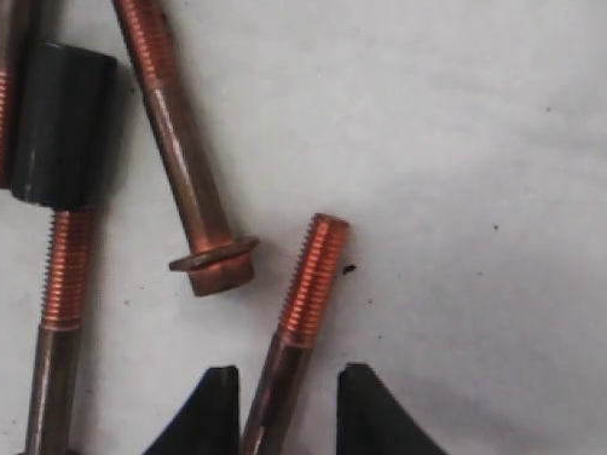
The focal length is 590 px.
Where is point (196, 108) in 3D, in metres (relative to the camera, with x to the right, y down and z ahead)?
(-0.024, -0.027, 0.134)

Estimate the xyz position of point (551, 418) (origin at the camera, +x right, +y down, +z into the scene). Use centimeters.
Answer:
(5.7, 4.4, 13.9)

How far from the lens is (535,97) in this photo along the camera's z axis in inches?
5.03

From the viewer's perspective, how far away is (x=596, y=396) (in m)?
0.137

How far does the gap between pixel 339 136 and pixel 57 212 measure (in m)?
0.066

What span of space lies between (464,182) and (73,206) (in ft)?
0.278

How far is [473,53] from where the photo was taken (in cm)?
12.7

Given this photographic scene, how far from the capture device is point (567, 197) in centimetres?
13.1

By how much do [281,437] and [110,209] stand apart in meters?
0.066

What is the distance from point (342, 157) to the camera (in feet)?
0.436

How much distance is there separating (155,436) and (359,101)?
0.311ft

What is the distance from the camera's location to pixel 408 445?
0.089 metres

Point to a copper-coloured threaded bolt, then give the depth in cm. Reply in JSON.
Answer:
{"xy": [298, 312], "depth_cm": 13.1}

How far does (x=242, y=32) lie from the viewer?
0.130m

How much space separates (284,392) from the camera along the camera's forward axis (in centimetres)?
13.4
